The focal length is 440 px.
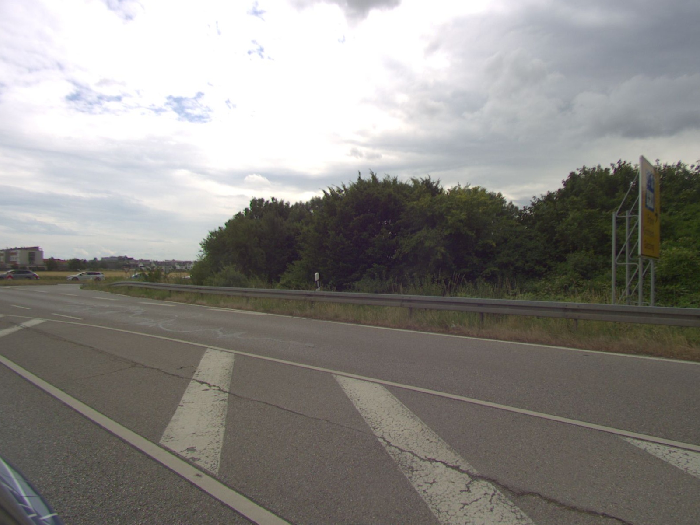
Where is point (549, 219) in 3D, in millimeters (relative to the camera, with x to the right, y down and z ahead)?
(8961, -1887, 19390)

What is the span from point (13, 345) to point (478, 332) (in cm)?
946

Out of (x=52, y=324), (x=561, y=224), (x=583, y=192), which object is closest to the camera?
(x=52, y=324)

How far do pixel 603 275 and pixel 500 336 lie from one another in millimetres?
9654

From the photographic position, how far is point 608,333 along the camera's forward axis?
819cm

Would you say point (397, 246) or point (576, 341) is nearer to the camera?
point (576, 341)

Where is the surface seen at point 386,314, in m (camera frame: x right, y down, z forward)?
(1.18, 1.60, 13.85)

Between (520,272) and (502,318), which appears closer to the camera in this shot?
(502,318)

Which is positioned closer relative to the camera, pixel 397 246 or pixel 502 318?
pixel 502 318

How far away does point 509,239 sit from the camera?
2018 cm

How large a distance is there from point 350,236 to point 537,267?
8897 mm

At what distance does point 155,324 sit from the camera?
12.0m

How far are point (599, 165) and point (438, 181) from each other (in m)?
8.60

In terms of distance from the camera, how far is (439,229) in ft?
66.7

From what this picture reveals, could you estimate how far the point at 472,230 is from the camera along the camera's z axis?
70.7 ft

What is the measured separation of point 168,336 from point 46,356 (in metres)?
2.48

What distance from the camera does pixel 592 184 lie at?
19048 mm

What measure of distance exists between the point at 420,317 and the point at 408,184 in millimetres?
16866

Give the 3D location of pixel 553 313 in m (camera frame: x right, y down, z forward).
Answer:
(4.08, 1.00, 8.65)

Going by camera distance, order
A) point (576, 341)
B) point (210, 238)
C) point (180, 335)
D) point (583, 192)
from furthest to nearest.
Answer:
point (210, 238) → point (583, 192) → point (180, 335) → point (576, 341)

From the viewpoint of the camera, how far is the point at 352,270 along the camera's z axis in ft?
70.4

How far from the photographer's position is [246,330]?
10.6 m

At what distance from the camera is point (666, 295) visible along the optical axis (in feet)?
47.2
